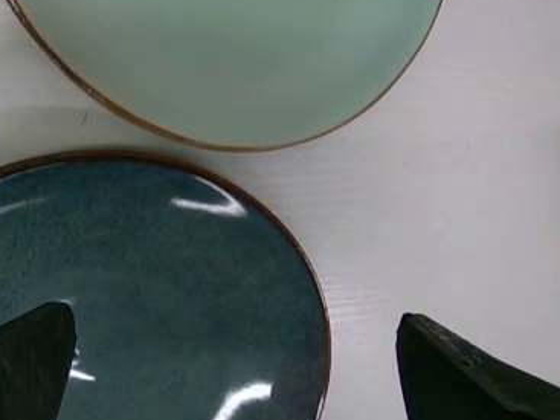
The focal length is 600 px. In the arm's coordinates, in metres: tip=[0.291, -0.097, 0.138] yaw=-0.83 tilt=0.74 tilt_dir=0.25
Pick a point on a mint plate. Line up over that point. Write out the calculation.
Mint plate: at (218, 3)
Where the gripper would land: (137, 231)
Offset right in the picture ≈ 0.038 m
Offset up in the picture ≈ 0.092 m
Picture right, in the arm's axes = (cos(yaw), sin(yaw)) = (cos(-0.83), sin(-0.83)) = (0.675, -0.738)
Picture up, in the arm's axes = (-sin(yaw), cos(yaw)) = (0.738, 0.675)
Move = offset right * picture right + offset up * picture up = 0.038 * (0.675, -0.738) + 0.092 * (0.738, 0.675) = (0.094, 0.034) m
Target = tip + move = (0.291, -0.097) + (0.094, 0.034) = (0.385, -0.063) m
Length of the move = sqrt(0.094^2 + 0.034^2) = 0.100 m
Lined up before moving (within 0.02 m)? 0.100 >= 0.02, so no
